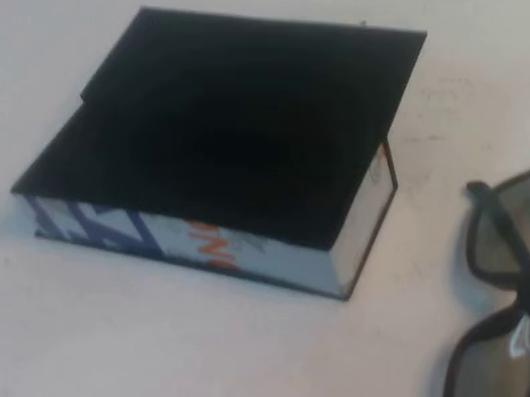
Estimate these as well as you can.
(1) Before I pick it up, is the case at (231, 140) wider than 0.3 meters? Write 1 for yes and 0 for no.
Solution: 0
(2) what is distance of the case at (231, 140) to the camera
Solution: Looks like 36 centimeters.
